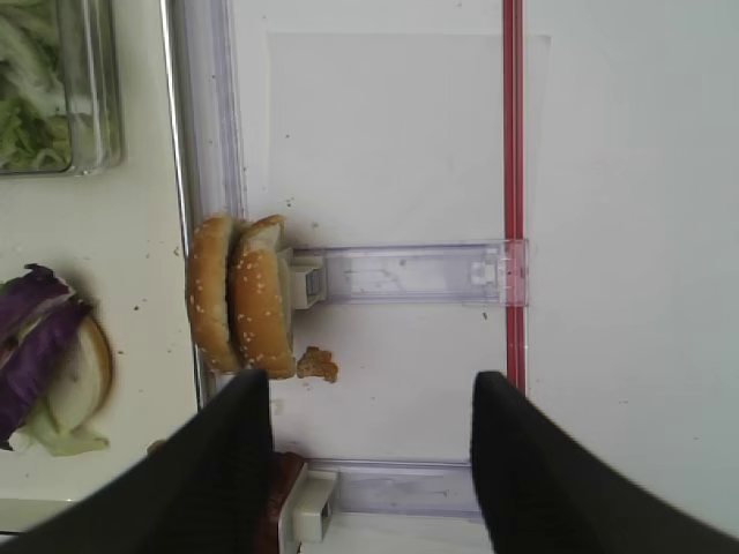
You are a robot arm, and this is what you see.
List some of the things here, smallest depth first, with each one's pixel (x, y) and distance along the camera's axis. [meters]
- sesame burger bun: [259, 279], 0.249 m
- sesame burger bun: [215, 239], 0.255 m
- white plastic block: [307, 277], 0.302 m
- white plastic block: [313, 510], 0.312 m
- clear plastic rail: [491, 272], 0.321 m
- clear lettuce container: [59, 103], 0.322 m
- green lettuce: [35, 135], 0.325 m
- purple cabbage leaf: [27, 374], 0.325 m
- purple cabbage leaf: [24, 299], 0.327 m
- brown food crumb: [314, 361], 0.344 m
- green lettuce: [40, 427], 0.351 m

